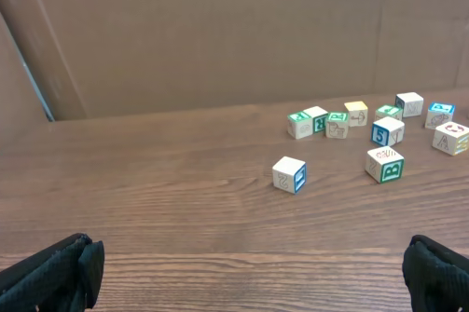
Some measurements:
What is the fingertip distance to the cream cube seen at (453, 135) (centimeters)?
39.7 centimeters

